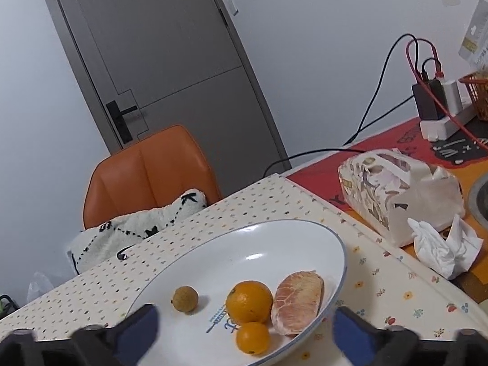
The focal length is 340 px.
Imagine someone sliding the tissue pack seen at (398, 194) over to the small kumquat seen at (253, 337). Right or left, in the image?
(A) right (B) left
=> B
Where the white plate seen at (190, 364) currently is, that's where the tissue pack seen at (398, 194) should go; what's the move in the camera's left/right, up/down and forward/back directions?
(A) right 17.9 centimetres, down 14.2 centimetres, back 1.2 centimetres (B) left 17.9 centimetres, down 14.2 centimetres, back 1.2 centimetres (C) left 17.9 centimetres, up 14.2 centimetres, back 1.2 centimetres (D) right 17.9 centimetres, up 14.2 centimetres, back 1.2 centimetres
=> B
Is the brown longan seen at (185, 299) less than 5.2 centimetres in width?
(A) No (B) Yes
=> B
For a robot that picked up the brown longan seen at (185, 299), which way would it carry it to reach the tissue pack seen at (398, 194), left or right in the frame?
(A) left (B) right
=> B
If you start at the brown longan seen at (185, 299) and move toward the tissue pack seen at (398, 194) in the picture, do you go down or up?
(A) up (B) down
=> A
